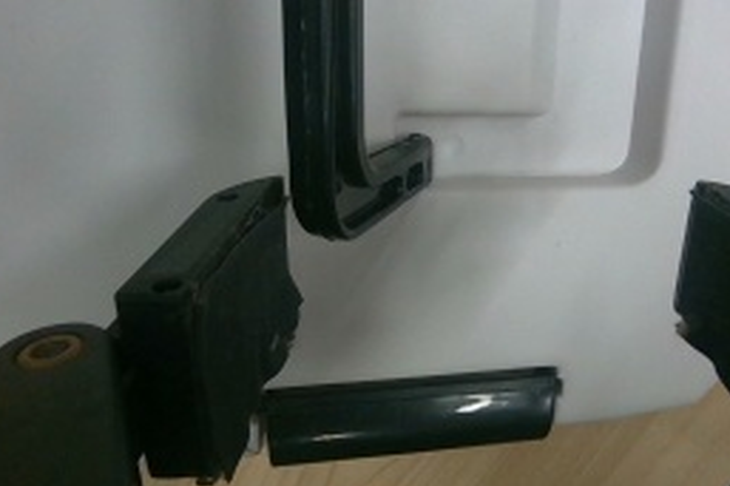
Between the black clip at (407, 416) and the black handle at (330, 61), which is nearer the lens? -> the black handle
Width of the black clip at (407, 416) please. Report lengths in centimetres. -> 1.8 centimetres
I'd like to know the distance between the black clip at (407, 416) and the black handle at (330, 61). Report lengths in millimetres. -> 94 millimetres
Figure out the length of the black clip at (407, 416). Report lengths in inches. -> 2.8 inches
